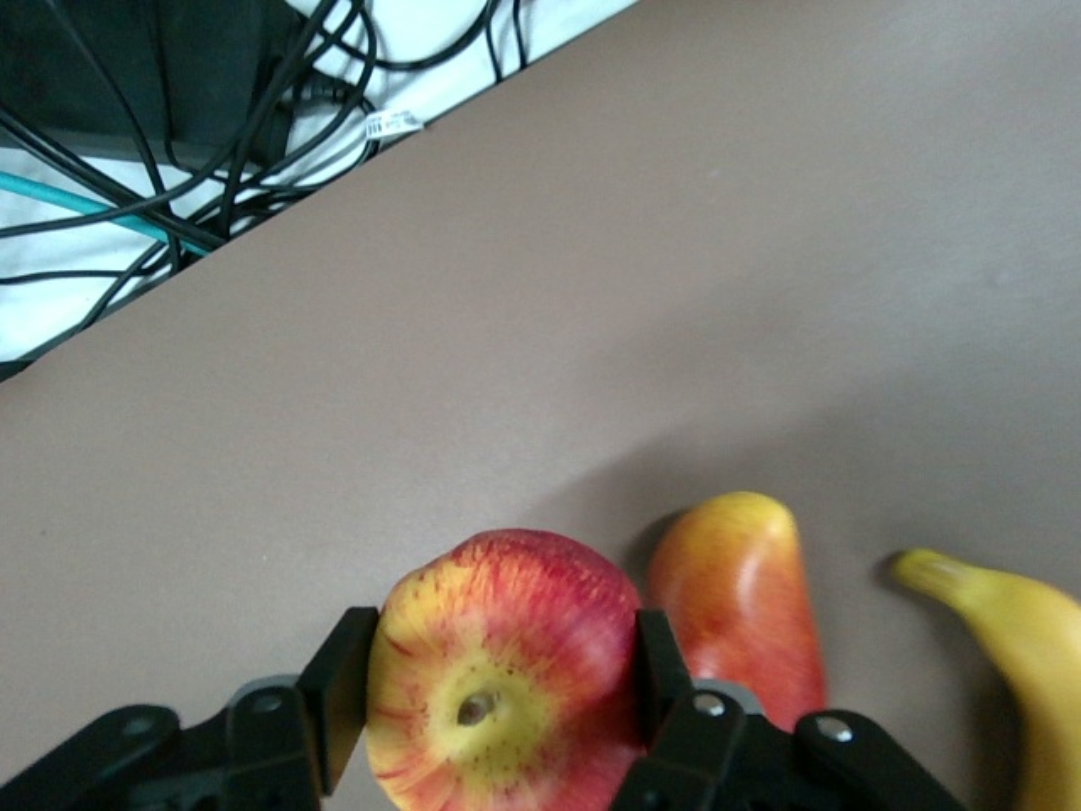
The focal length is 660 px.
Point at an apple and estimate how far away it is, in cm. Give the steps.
Pixel: (504, 700)
Edge pixels: (370, 669), (630, 669)
Size in pixels = 630 - 370 = 260 px
Physical size: about 5.5 cm
Distance from the camera = focal length * physical size / size in pixels = 660 * 5.5 / 260 = 14.0 cm
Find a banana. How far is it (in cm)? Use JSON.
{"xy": [1022, 620], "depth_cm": 24.3}
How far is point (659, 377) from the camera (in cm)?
29.3
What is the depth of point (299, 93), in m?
0.328
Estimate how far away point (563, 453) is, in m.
0.297
